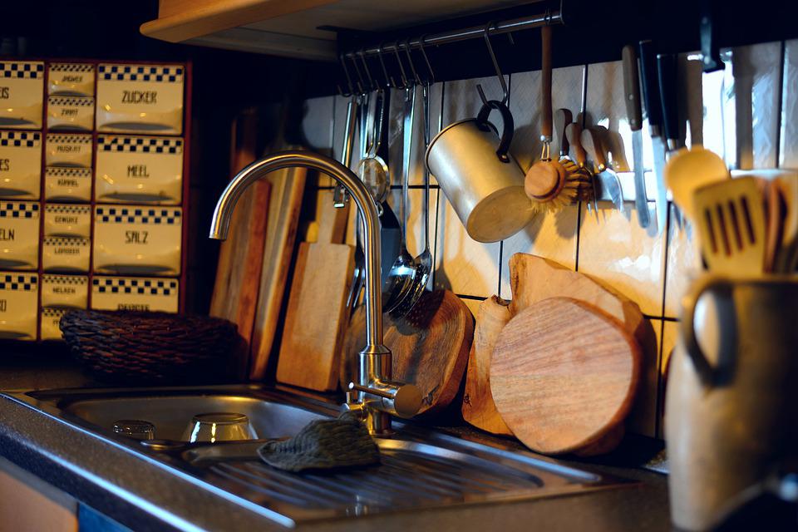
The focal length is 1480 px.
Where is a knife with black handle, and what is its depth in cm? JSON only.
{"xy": [654, 122], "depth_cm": 171.3}
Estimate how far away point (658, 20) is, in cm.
174.7
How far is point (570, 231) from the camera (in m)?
1.851
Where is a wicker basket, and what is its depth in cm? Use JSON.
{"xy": [150, 345], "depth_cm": 213.9}
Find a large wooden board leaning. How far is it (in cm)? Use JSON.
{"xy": [242, 238], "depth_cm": 232.8}
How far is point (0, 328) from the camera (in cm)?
232.0
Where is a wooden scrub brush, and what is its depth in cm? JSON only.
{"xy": [549, 169], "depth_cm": 178.1}
